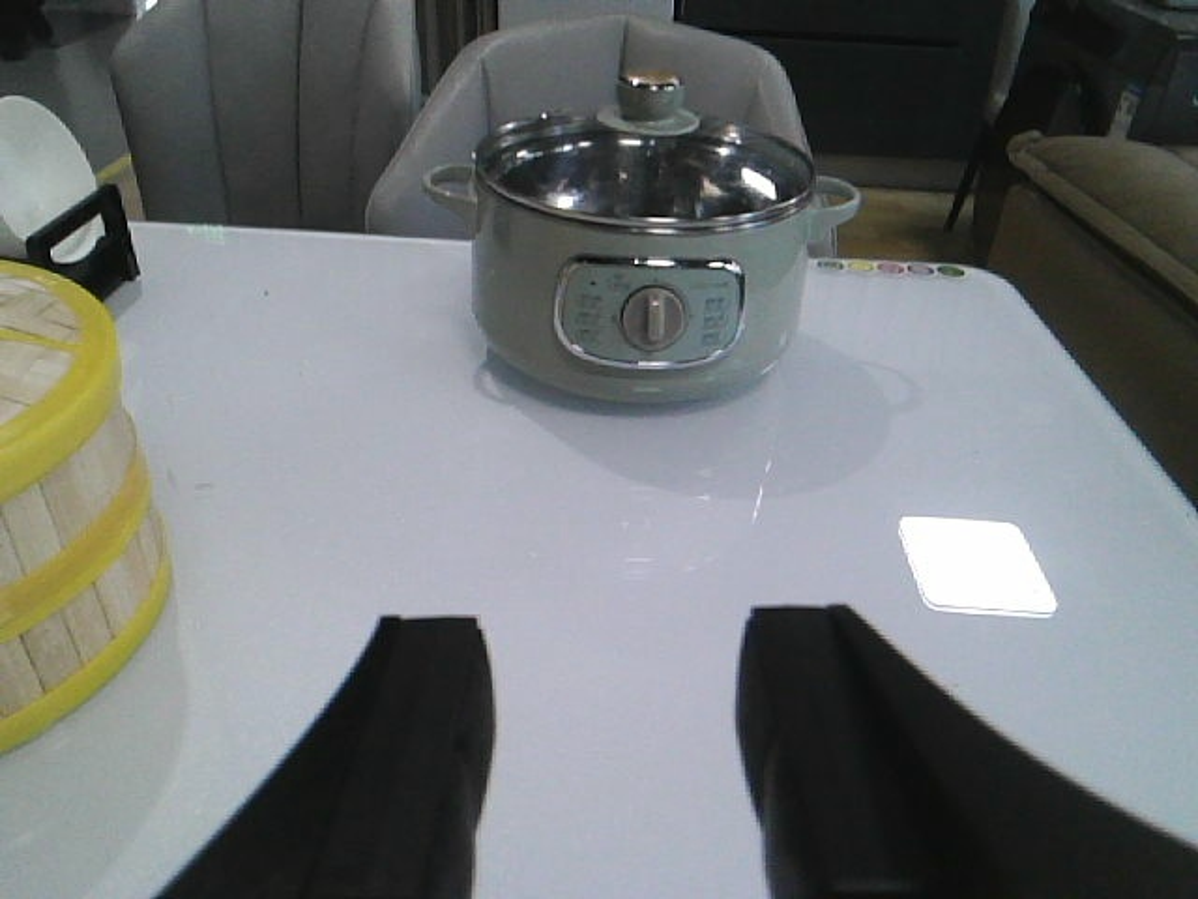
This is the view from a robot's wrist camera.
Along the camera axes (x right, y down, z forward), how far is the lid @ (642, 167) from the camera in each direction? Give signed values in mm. (34, -177, 630)
